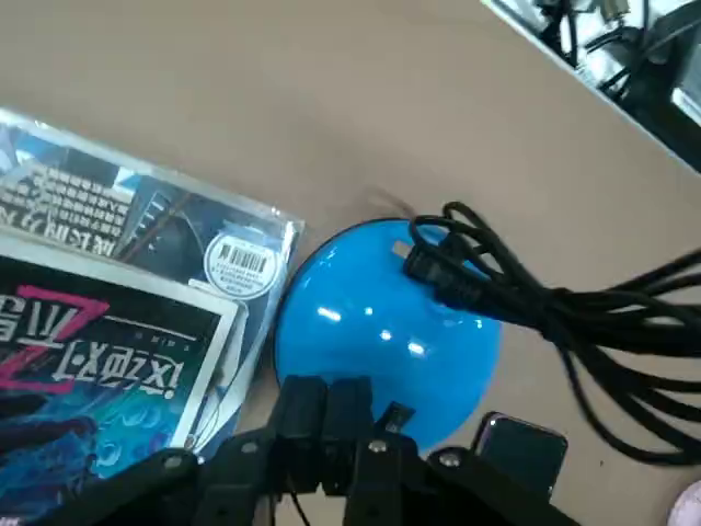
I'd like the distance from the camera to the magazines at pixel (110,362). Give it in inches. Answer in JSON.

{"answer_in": 7.1}

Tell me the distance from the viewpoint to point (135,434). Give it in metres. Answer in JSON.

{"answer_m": 0.191}

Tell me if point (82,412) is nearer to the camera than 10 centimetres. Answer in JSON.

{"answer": false}

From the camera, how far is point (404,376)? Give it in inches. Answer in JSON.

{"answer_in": 9.3}

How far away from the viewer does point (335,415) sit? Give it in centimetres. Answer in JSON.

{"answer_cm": 11.9}

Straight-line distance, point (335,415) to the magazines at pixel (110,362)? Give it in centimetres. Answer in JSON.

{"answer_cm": 11.8}

